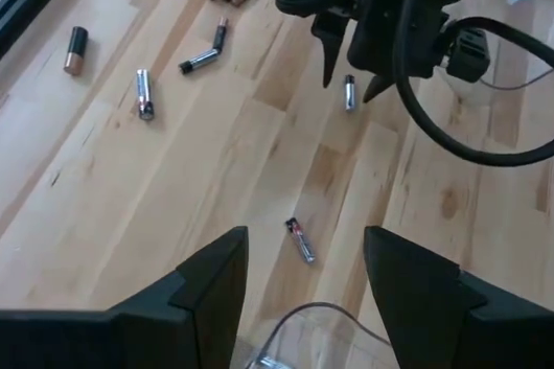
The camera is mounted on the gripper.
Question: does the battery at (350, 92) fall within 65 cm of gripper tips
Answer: yes

